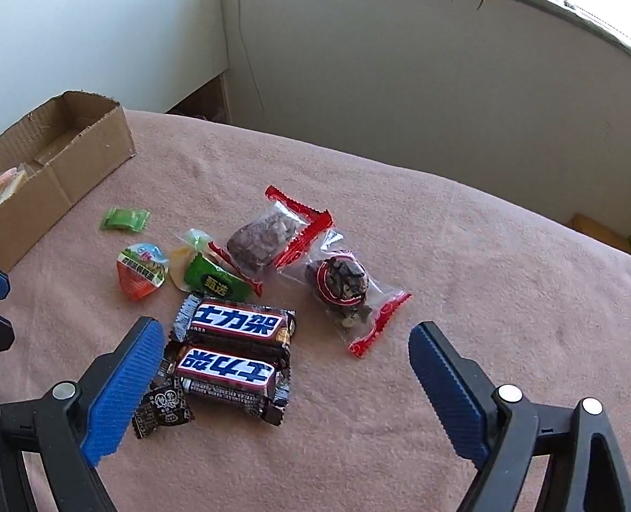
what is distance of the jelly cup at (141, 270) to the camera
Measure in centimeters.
The jelly cup at (141, 270) sits about 21.5 centimeters away.
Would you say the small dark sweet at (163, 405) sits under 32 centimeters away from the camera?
Yep
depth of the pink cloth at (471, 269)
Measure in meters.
0.242 meters or so.
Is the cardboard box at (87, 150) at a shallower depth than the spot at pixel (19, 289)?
Nope
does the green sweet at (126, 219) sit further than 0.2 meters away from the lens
Yep
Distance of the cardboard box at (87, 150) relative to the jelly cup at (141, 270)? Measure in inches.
Straight line: 6.0 inches.
